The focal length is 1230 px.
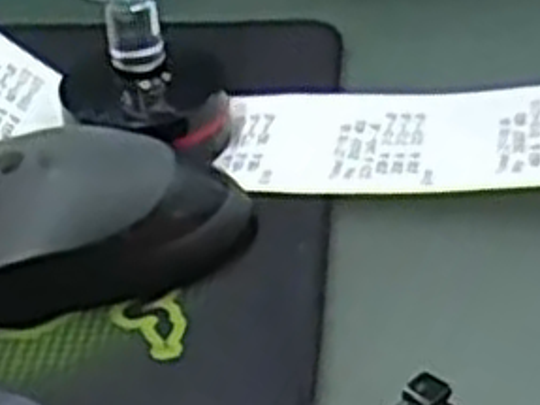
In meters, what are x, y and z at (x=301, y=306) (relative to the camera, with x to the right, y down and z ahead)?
(0.009, 0.029, 0.338)

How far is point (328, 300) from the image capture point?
1.122 ft

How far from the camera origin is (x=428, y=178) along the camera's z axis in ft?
1.224

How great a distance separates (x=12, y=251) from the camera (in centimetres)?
32.3

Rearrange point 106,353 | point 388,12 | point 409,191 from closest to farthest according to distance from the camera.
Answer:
point 106,353
point 409,191
point 388,12

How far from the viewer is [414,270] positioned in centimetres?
34.5

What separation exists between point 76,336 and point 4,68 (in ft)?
0.396

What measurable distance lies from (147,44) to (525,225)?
12.9cm

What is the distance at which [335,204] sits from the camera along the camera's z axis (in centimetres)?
37.2

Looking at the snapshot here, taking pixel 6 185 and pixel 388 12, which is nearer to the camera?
pixel 6 185

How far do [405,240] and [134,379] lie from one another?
9.1 cm

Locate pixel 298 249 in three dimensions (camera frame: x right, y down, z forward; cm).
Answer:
(0.8, 1.4, 35.7)

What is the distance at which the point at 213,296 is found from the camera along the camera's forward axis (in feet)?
1.121

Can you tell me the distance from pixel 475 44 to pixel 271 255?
7.04 inches

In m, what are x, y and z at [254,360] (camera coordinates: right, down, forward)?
(-0.004, 0.041, 0.321)

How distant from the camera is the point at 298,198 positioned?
37.5 cm

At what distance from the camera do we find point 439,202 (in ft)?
1.202

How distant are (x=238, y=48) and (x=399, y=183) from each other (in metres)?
0.109

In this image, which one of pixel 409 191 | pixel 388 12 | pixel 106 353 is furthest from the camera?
pixel 388 12

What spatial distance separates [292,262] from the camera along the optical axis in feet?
1.157

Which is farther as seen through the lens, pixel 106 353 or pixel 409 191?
pixel 409 191

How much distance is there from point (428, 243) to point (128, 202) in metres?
0.087
